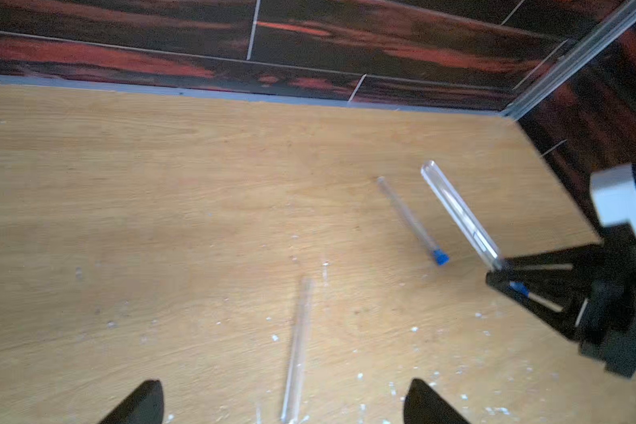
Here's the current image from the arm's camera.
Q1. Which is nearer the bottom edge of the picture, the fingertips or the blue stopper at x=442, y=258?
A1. The fingertips are closer to the bottom edge than the blue stopper at x=442, y=258.

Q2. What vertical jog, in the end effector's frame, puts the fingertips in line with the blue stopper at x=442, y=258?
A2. Shift 11.9cm down.

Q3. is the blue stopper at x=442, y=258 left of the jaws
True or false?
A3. False

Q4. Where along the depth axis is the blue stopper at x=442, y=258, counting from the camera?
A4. Depth: 40.9cm.

